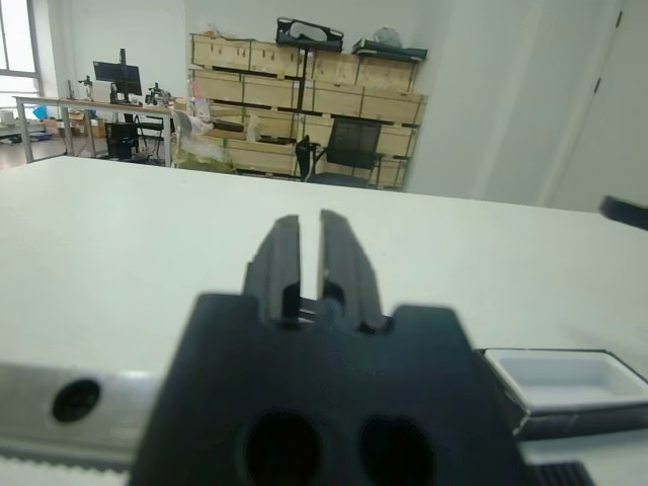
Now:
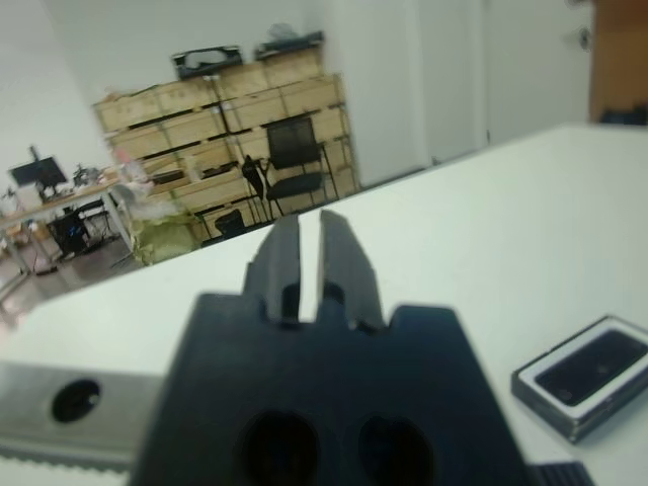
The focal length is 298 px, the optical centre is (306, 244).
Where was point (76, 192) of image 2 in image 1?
[143, 106]
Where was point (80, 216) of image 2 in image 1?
[138, 131]
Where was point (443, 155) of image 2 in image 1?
hidden
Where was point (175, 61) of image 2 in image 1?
[279, 24]
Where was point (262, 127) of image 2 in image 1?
[332, 116]
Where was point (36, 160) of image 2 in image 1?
[122, 63]
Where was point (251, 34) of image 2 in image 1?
[359, 30]
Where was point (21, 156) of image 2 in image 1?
[110, 55]
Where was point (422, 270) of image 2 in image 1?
[426, 261]
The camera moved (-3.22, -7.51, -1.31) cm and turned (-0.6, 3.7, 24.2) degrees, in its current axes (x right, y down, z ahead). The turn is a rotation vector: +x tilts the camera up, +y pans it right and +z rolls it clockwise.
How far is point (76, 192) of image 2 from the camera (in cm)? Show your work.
In image 1: (143, 106)
Lens distortion: small
With the camera's turn undone = (143, 106) rotated by (0.6, -3.7, -24.2) degrees = (71, 183)
Parallax in y = 183 - 192 = -9 px, too small to triangulate
Estimated depth ~ 253.9 cm
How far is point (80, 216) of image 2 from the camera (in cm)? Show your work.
In image 1: (138, 131)
Lens distortion: small
With the camera's turn undone = (138, 131) rotated by (0.6, -3.7, -24.2) degrees = (77, 209)
Parallax in y = 209 - 216 = -7 px, too small to triangulate
Estimated depth ~ 291.0 cm
